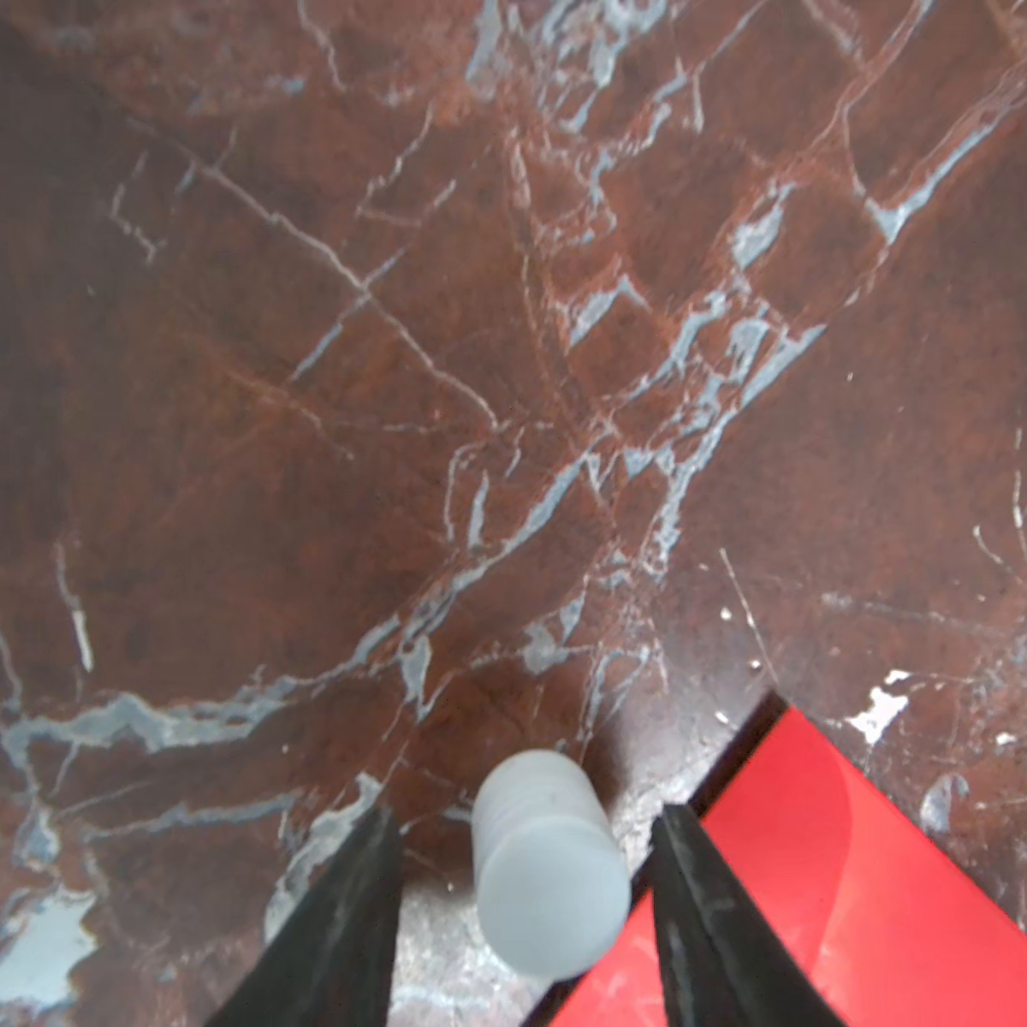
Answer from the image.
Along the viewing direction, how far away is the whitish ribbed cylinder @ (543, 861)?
~8.5 cm
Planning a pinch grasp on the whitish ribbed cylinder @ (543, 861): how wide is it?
~2.2 cm
